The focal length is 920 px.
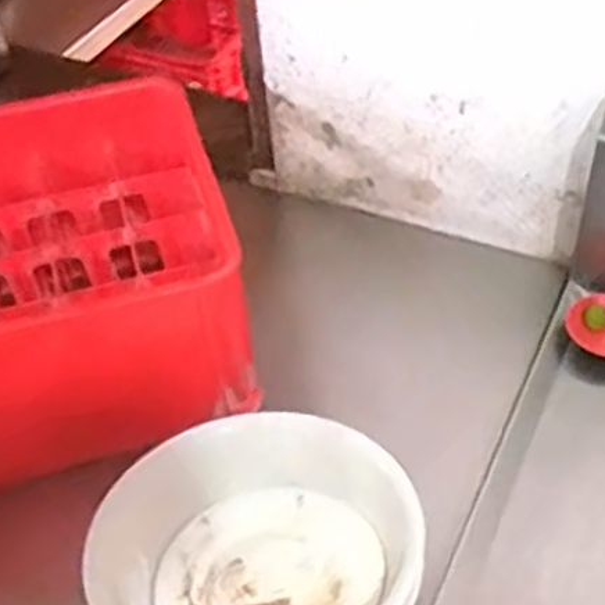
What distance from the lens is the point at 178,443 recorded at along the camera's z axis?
84.3 cm

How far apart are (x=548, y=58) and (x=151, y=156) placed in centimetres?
44.3

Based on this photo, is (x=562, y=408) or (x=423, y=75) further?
(x=423, y=75)

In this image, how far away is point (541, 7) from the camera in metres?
0.937

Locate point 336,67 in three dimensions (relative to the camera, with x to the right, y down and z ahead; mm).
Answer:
(40, -270, 1061)

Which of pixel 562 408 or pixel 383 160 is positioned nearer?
pixel 562 408

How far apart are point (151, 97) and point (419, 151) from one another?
311 millimetres

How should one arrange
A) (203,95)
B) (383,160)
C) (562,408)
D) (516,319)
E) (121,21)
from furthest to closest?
(121,21), (203,95), (383,160), (516,319), (562,408)

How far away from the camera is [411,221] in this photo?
1.149 meters

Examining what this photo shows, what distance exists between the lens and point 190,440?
84.6 centimetres

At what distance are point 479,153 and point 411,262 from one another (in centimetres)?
16.0

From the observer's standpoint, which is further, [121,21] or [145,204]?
[121,21]

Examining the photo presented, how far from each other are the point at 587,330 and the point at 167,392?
443mm

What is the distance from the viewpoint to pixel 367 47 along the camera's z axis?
1030mm

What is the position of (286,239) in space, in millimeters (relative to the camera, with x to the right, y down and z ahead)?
(-21, -84, 1225)

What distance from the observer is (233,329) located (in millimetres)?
913

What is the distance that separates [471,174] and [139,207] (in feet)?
1.255

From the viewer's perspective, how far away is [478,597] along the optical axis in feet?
2.493

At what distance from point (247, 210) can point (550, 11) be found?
18.73 inches

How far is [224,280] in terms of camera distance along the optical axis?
0.868m

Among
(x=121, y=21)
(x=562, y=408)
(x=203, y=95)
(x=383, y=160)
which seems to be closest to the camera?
(x=562, y=408)

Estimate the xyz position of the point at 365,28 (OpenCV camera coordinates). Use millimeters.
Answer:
(70, -302, 1015)

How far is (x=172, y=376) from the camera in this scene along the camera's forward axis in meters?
0.945
